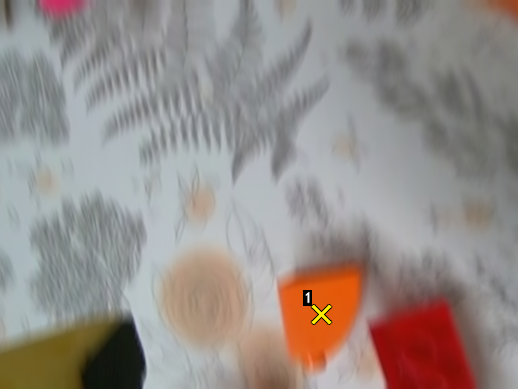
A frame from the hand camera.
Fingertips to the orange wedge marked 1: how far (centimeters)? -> Around 11.5 centimetres.
